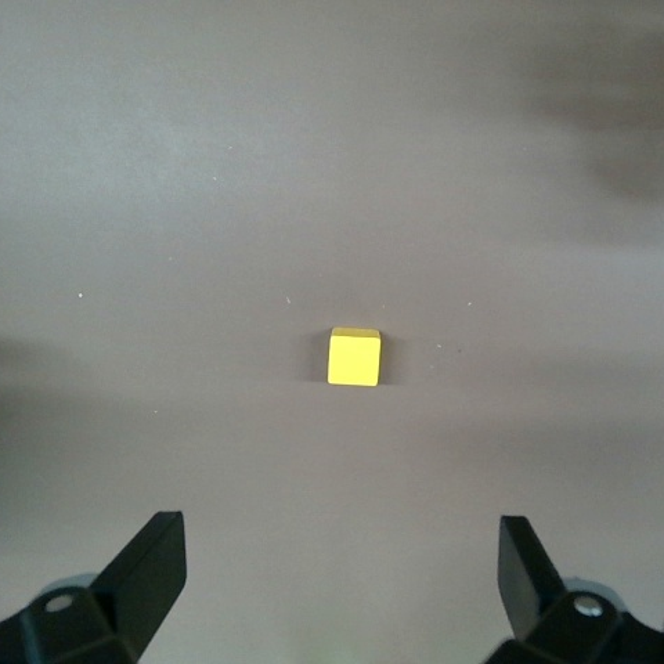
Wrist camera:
Gripper aimed at the matte yellow block located at <354, 358>, within 1 inch? Return a boolean.
Answer:
True
